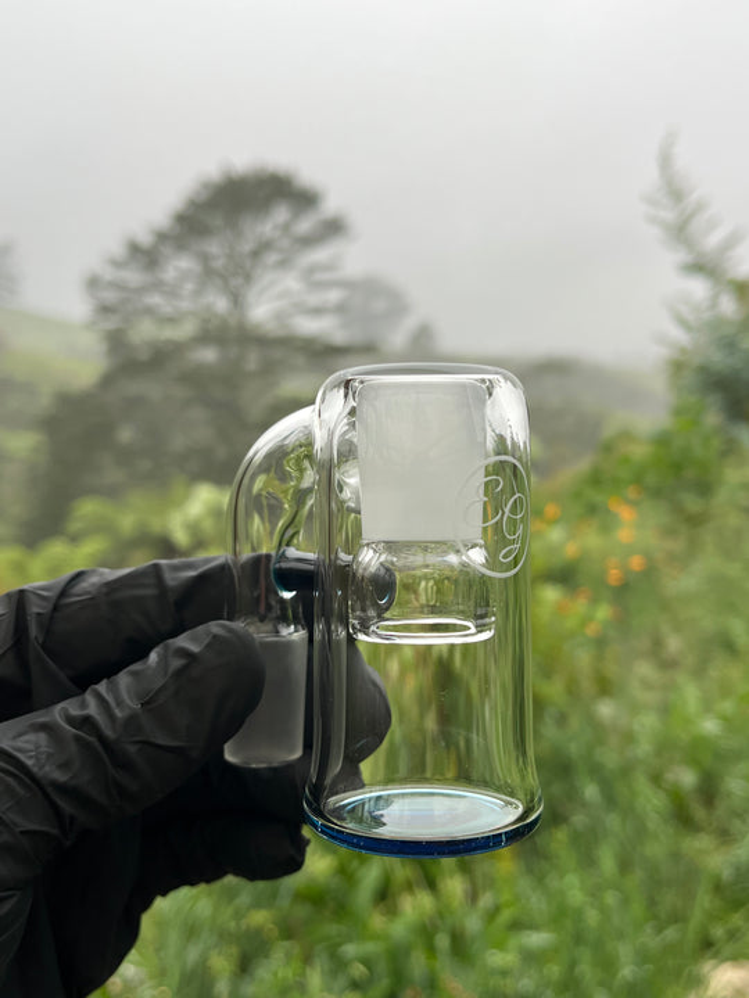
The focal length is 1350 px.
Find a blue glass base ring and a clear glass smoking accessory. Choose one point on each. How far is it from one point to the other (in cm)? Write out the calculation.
Blue glass base ring: pixel (422, 821), depth ≈ 22.4 cm
Clear glass smoking accessory: pixel (416, 602), depth ≈ 22.3 cm
Difference in the image plane ≈ 3.6 cm
Depth difference = 22.4 - 22.3 = 0.1 cm
Distance = √(difference in the image plane² + depth difference²) = √(3.6² + 0.1²) = 3.6 cm
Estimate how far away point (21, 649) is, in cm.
26.2
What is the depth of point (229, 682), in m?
0.233
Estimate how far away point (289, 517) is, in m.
0.247
